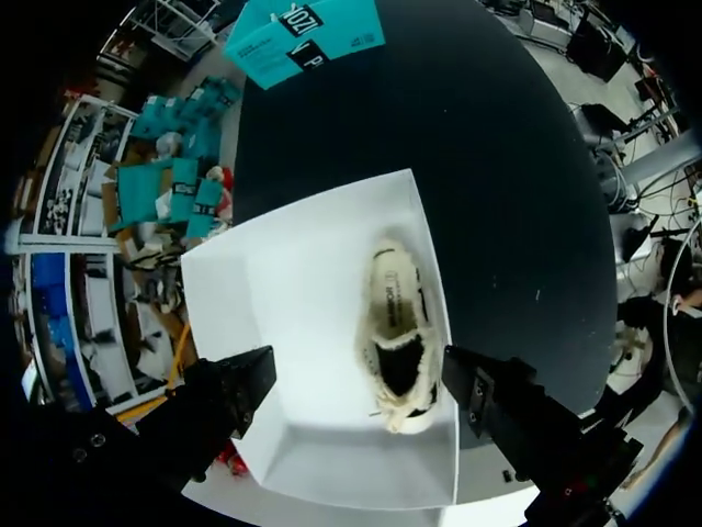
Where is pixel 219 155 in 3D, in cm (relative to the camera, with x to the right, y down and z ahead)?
(-101.0, -84.0, 132.8)

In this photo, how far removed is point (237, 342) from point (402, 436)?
30.7 cm

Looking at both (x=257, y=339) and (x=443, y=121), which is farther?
(x=257, y=339)

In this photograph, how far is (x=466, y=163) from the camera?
0.284 meters

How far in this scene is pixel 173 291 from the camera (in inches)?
45.88

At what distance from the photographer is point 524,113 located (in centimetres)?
25.0

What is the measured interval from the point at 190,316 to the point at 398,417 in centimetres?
28.9

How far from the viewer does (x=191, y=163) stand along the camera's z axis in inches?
35.79

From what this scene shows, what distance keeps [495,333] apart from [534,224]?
0.168 meters

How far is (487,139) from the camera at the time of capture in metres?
0.273

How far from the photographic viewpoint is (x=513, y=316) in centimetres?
26.9

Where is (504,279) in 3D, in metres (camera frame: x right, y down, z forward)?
(0.201, 0.013, 0.274)

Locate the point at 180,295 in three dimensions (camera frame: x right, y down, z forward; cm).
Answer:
(-119.3, 17.4, 121.9)

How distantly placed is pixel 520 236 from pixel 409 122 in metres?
0.239

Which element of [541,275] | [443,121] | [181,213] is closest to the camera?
[541,275]

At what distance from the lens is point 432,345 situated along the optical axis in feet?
0.679

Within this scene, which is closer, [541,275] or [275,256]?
[541,275]

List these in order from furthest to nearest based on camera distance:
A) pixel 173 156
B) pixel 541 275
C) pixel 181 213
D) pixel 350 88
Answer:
pixel 173 156, pixel 181 213, pixel 350 88, pixel 541 275

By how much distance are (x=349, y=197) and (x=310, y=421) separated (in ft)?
1.231

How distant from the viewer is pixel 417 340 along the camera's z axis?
0.240 m

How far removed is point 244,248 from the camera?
0.305 metres

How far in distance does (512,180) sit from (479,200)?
68mm
